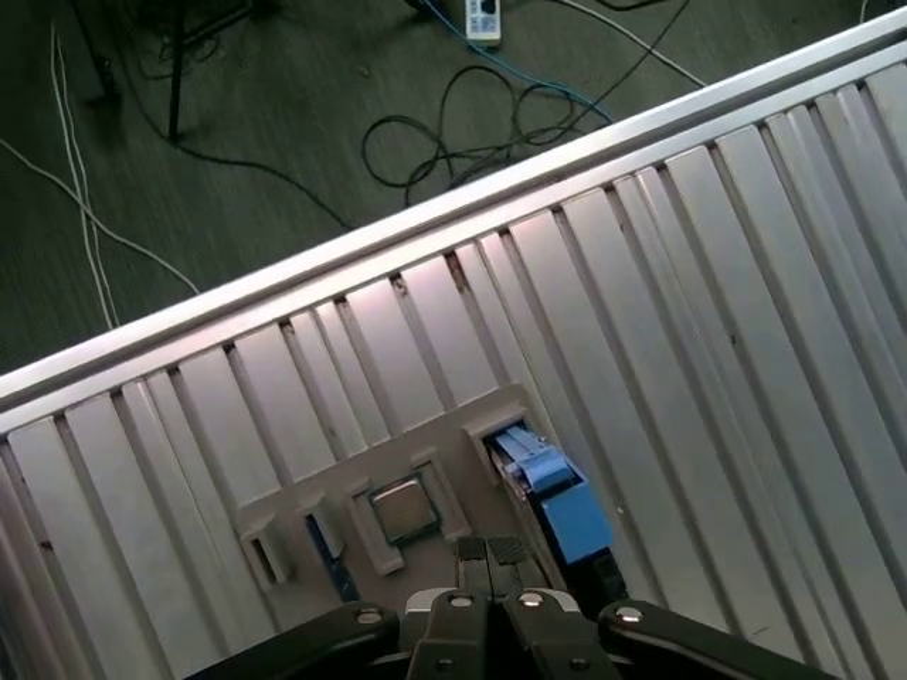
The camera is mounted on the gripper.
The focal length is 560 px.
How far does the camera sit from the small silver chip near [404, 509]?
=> The camera is 35.4cm from the small silver chip near [404, 509].
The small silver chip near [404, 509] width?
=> About 3.4cm, judging by the image.
